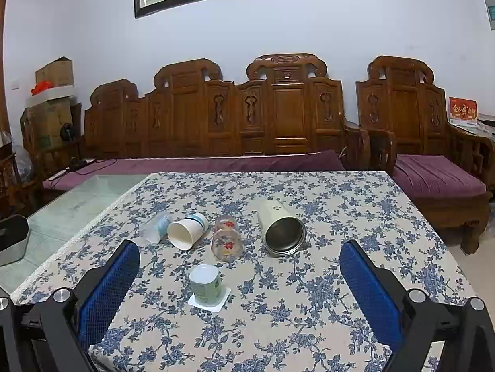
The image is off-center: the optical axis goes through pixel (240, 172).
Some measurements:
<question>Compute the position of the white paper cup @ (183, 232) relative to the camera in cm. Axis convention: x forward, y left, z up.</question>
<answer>(53.3, 12.4, -13.0)</answer>
